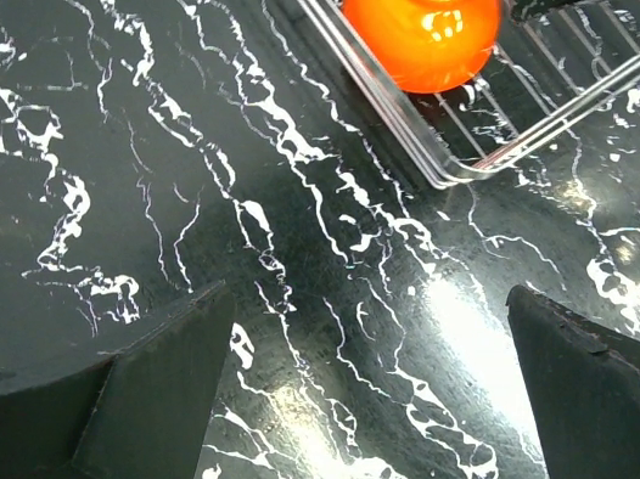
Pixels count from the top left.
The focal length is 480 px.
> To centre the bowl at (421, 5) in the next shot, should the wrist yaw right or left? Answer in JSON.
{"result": "right"}
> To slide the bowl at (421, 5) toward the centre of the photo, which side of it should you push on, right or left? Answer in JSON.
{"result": "right"}
